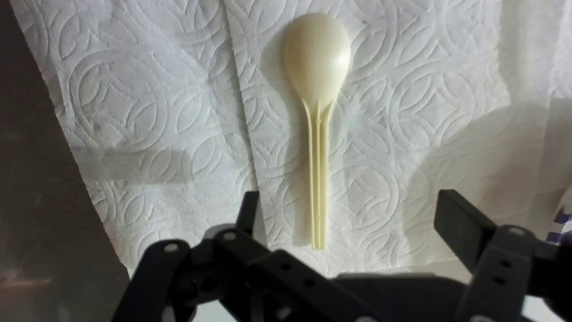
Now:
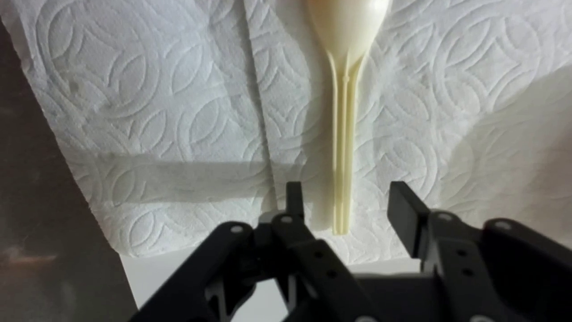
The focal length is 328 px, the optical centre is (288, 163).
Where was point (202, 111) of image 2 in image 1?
[201, 146]
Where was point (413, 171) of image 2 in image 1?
[378, 195]
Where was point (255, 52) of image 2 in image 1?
[245, 100]
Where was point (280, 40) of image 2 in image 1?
[264, 90]
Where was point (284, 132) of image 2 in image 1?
[269, 163]
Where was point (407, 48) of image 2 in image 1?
[367, 97]
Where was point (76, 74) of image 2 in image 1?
[99, 118]
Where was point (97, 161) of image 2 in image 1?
[113, 188]
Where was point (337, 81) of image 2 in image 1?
[311, 122]
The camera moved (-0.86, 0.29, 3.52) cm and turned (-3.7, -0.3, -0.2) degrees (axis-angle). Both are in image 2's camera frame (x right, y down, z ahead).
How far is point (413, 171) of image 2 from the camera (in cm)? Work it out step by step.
In image 1: (378, 195)
Lens distortion: small
With the camera's turn undone = (378, 195) rotated by (3.7, 0.3, 0.2) degrees = (379, 174)
Shift in x = 379 - 413 = -34 px
Pixels from centre = 379 - 288 = 91 px
Depth = (focal length · move right - pixels from centre · move ahead) / shift = (328 · (-0.86) - 91 · 3.52) / (-34) = (-282.08 - 320.32) / (-34) = -602.4 / (-34) = 17.7 cm
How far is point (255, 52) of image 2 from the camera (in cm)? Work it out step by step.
In image 1: (245, 100)
Lens distortion: small
With the camera's turn undone = (245, 100) rotated by (3.7, 0.3, 0.2) degrees = (246, 78)
Shift in y = 78 - 52 = 26 px
Pixels from centre = 78 - 163 = -85 px
Depth = (focal length · move down - pixels from centre · move ahead) / shift = (328 · 0.29 - (-85) · 3.52) / 26 = (95.12 - (-299.2)) / 26 = 394.32 / 26 = 15.2 cm
